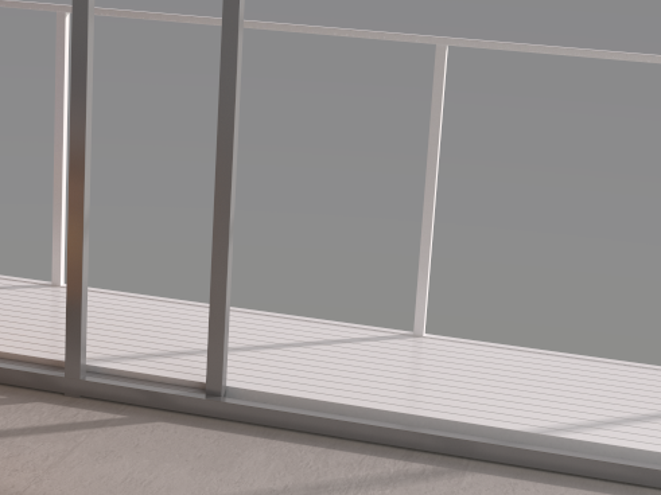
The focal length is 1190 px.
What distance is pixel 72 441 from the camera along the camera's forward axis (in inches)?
128

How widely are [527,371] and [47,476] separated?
59.8 inches

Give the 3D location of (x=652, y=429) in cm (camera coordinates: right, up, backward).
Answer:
(91, -51, -336)

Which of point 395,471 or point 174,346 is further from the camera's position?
point 174,346

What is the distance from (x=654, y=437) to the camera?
130 inches

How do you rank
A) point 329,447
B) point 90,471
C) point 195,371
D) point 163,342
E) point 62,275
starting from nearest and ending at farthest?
point 90,471
point 329,447
point 195,371
point 163,342
point 62,275

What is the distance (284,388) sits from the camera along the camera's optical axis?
11.5ft

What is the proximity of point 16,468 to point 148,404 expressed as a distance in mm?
507

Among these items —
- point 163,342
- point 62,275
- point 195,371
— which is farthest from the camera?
point 62,275

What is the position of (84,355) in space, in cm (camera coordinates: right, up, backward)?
(-72, -31, -354)

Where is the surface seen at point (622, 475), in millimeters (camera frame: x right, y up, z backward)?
(772, -602, -3159)

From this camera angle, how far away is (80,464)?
10.2ft

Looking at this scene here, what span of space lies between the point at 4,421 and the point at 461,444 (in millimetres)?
1255

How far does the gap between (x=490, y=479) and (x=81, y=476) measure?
1.05 meters

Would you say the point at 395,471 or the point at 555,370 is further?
the point at 555,370

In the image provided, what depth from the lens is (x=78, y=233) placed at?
3428mm

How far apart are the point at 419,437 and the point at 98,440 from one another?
2.84 ft

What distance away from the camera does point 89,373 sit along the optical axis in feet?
11.8

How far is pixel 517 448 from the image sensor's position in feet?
10.6

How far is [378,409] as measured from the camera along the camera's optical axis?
3.39 m

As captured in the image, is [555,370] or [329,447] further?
[555,370]

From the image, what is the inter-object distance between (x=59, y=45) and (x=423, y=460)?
197 centimetres

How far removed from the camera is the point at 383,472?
316 centimetres
